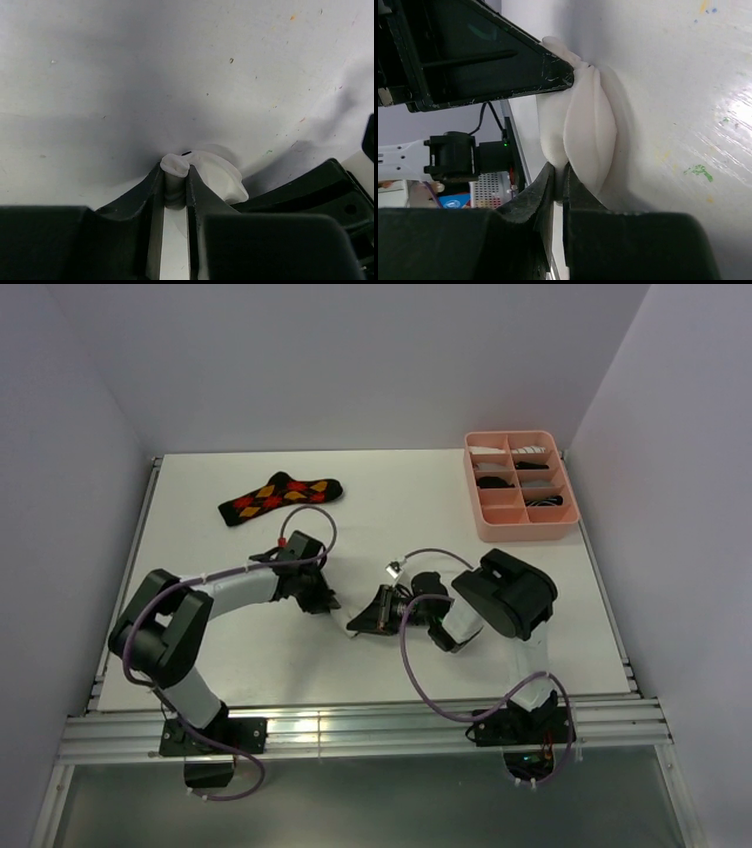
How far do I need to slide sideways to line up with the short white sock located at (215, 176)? right 2.7 cm
